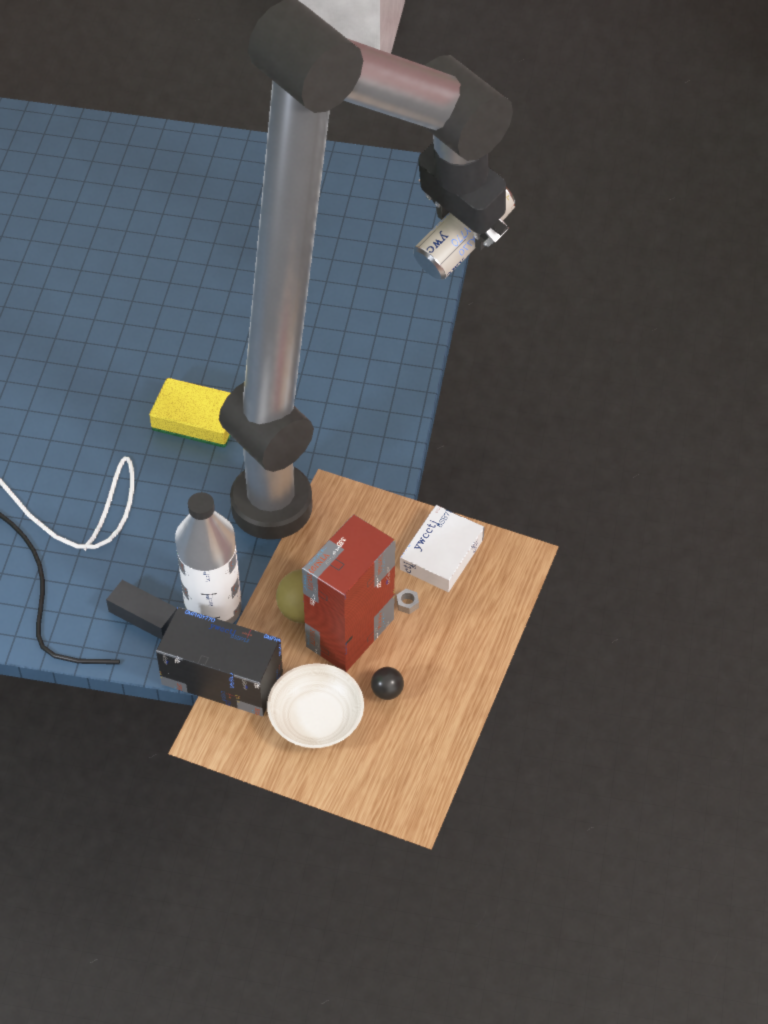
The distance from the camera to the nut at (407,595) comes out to 236 centimetres.
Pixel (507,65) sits 384 centimetres from the camera.
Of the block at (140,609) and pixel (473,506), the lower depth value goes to the block at (140,609).
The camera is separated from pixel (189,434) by 250 centimetres.
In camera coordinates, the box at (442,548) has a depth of 237 centimetres.
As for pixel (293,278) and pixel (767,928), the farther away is pixel (767,928).
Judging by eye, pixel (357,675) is 230 centimetres from the camera.
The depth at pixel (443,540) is 238 centimetres.
